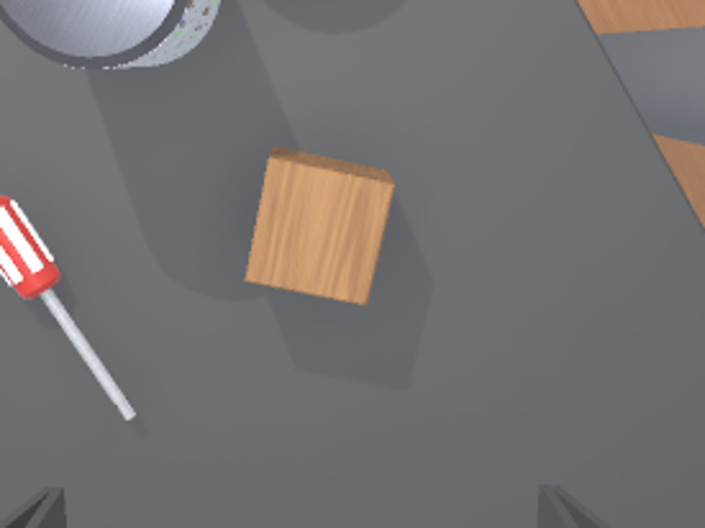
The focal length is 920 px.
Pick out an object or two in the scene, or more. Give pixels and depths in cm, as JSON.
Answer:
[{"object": "screwdriver", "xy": [34, 275], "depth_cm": 42.7}, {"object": "cube", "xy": [319, 226], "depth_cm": 39.6}]

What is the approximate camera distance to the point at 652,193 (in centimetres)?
45.6

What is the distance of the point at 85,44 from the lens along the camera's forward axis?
0.32 metres

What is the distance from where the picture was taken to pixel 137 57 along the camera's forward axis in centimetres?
32.7

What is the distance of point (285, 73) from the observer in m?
0.43
